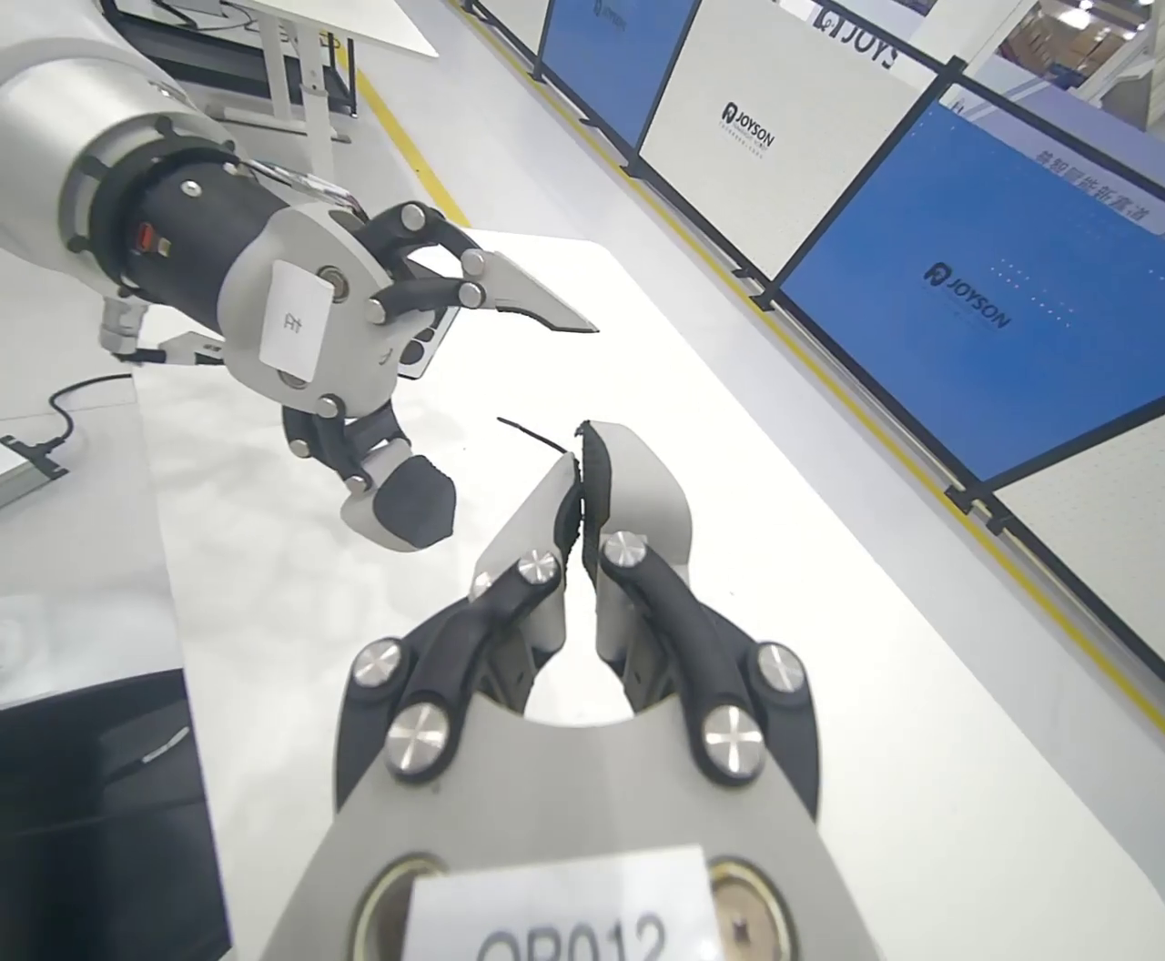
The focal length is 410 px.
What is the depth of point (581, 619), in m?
0.31
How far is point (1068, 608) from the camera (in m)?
1.62
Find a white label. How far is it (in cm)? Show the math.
Position in the image: (297, 311)
Edge pixels: (282, 370), (305, 270)
Size in the image = √((305 - 282)² + (370 - 270)²) = 103 px
True size ≈ 3.8 cm
Distance from the camera = focal length · true size / size in the image = 410 · 3.8 / 103 = 15.1 cm
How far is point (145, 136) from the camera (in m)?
0.12
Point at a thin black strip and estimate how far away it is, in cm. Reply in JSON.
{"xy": [944, 78], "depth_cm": 155.8}
